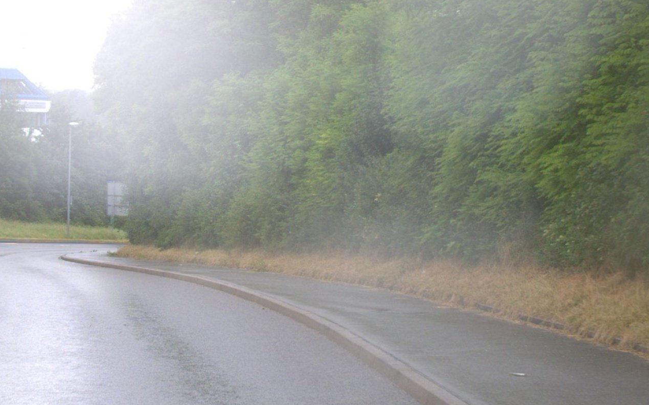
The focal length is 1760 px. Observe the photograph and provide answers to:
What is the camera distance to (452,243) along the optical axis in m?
28.7

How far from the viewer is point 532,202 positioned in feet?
81.1

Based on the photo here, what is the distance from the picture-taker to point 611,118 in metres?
21.3

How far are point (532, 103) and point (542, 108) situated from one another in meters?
1.55

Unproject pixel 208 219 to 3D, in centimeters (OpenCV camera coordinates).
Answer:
(-361, 53, 5486)

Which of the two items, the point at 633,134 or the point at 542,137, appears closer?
the point at 633,134

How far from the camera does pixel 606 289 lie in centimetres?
1994

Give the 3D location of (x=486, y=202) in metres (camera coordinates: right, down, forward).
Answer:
(2.38, 0.01, 26.03)

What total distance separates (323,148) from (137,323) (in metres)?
20.4

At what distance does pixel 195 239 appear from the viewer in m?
57.8

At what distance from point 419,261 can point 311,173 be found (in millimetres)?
12856

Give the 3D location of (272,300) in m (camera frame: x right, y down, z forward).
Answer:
(-0.79, 1.49, 26.79)

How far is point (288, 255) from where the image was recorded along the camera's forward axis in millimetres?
43479

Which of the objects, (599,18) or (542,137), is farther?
(542,137)

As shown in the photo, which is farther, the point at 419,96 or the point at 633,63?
the point at 419,96

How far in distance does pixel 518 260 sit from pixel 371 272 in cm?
757

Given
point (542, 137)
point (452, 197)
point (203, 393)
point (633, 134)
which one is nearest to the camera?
point (203, 393)

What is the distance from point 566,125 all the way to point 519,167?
9.66 feet

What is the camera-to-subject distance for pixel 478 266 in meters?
27.0

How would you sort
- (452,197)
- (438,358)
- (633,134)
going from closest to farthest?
(438,358) → (633,134) → (452,197)

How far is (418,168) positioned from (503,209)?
4923 millimetres

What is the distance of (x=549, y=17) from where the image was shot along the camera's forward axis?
26.2 meters

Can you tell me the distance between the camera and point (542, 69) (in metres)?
26.1
